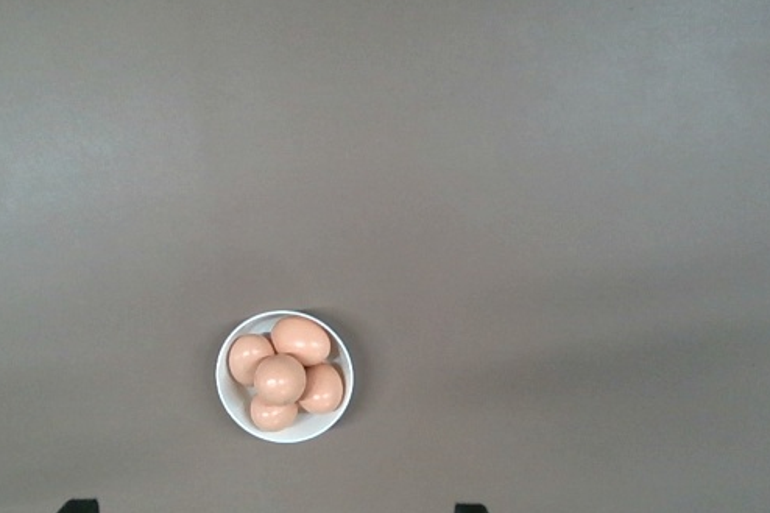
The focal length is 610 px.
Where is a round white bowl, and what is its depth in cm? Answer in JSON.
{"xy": [236, 396], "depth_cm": 53.8}
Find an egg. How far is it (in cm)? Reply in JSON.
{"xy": [298, 337], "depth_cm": 51.6}
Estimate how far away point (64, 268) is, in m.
0.558
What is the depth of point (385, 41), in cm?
51.1
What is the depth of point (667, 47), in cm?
50.3
